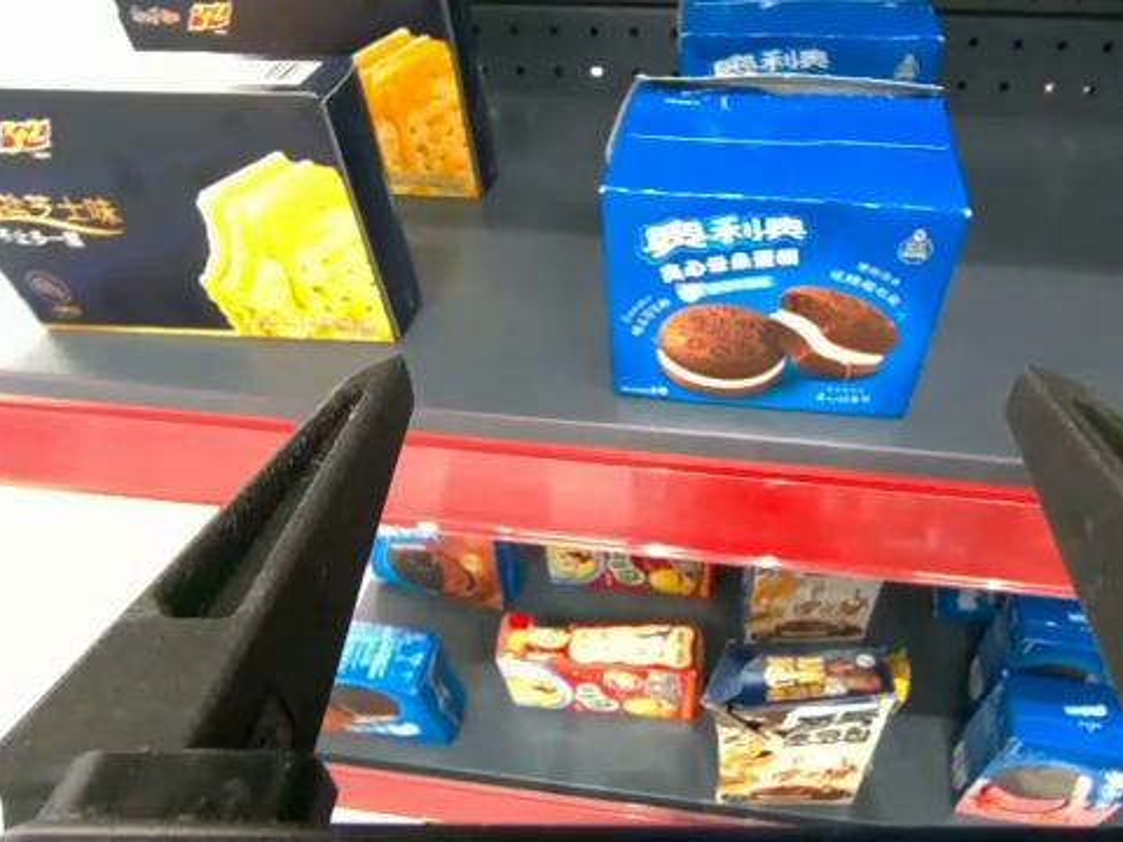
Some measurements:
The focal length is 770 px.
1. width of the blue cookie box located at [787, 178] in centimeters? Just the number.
10.2
